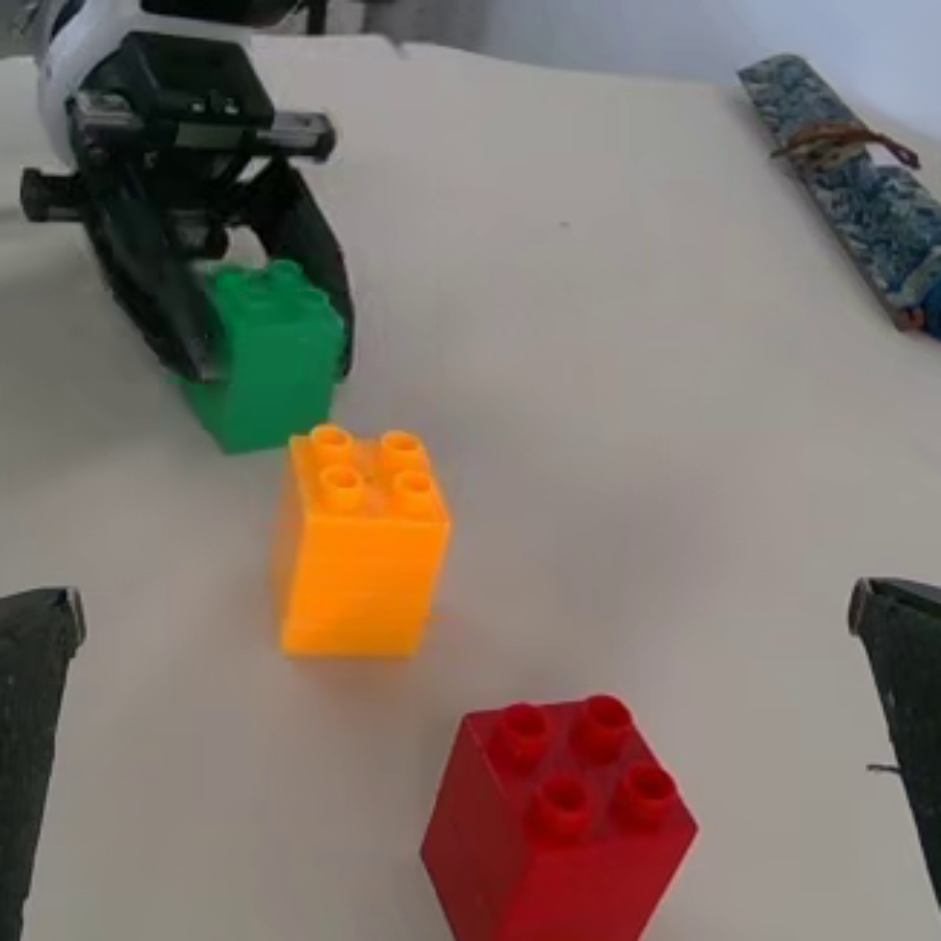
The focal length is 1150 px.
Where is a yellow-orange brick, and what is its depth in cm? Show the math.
Location: (362, 541)
Opposite edges: (349, 654), (372, 441)
Span in pixels = sqrt((372 - 349)**2 + (654 - 441)**2) = 214 px
Real span ~ 4.8 cm
Distance = focal length * real span / span in pixels = 1150 * 4.8 / 214 = 25.8 cm
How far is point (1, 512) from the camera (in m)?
0.28
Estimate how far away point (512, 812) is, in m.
0.19
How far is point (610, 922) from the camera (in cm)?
20.1
